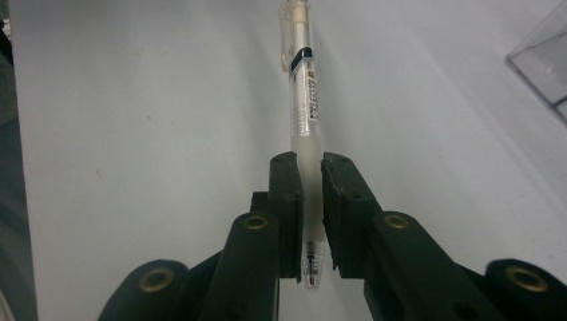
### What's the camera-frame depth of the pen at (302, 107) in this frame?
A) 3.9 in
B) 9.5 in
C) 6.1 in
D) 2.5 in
A

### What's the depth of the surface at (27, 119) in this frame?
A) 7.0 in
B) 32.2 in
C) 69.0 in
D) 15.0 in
A

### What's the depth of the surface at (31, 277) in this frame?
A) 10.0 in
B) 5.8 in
B

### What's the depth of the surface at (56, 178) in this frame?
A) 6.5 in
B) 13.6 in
A

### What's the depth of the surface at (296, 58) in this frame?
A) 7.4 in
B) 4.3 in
B

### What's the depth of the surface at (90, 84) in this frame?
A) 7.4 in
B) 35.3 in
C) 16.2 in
A

